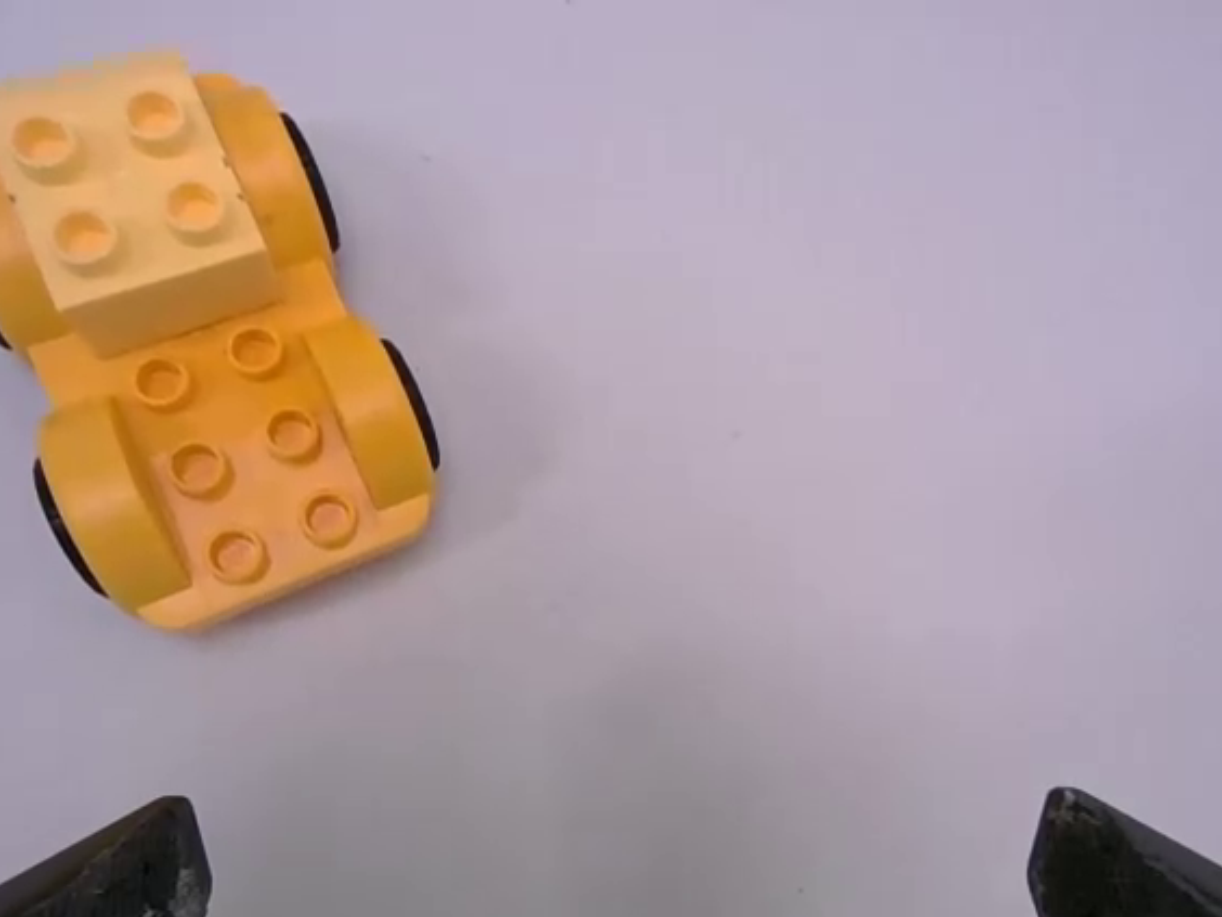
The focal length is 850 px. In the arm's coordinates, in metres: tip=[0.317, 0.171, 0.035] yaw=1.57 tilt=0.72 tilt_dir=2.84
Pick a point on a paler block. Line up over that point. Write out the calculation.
Paler block: at (126, 185)
Spot straight below the gripper: (527, 793)
Error right in the picture ≈ -0.070 m
Error up in the picture ≈ 0.094 m
Picture right, in the arm's axes = (cos(yaw), sin(yaw)) = (cos(1.57), sin(1.57)) = (0.001, 1.000)
Picture up, in the arm's axes = (-sin(yaw), cos(yaw)) = (-1.000, 0.001)
Move = error right · picture right + error up · picture up = -0.070 · (0.001, 1.000) + 0.094 · (-1.000, 0.001) = (-0.094, -0.070) m
Goal = tip + move = (0.317, 0.171) + (-0.094, -0.070) = (0.223, 0.101) m
Length of the move = √((-0.094)² + (-0.070)²) = 0.117 m
Lined up already (within 0.02 m)? 0.117 ≥ 0.02, so no
